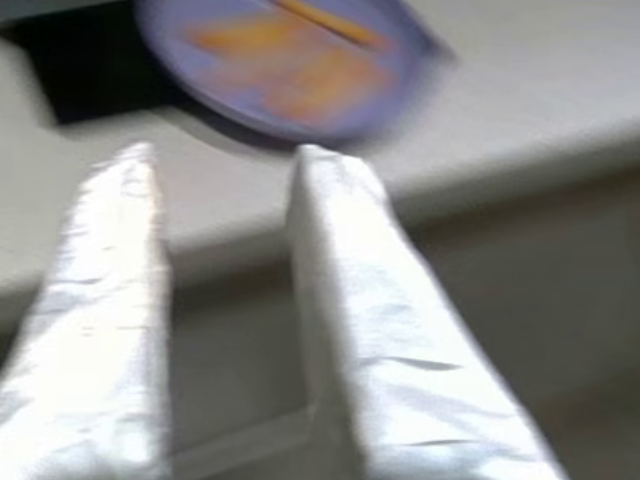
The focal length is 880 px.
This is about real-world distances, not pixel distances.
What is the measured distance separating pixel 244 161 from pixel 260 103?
46 millimetres

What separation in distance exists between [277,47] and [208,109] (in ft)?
0.254

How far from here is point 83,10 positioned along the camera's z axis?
580 millimetres

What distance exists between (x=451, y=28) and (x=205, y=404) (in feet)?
1.091

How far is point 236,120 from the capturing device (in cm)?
54.3

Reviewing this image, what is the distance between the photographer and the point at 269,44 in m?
0.599

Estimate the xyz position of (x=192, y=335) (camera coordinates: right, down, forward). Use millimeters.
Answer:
(-85, 62, 567)

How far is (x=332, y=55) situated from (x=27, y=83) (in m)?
0.209

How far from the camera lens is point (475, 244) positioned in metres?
0.674

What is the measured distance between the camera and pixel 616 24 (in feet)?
2.386

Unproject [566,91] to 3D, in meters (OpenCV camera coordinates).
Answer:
(0.168, -0.105, 0.656)

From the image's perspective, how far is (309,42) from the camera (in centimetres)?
61.0

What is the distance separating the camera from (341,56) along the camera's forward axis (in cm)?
60.7

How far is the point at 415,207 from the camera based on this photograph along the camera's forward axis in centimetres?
58.5

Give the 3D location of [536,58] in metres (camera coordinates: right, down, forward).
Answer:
(0.152, -0.133, 0.673)

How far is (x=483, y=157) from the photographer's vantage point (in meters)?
0.592

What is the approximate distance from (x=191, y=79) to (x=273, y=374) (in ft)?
0.786

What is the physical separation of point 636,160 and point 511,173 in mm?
128
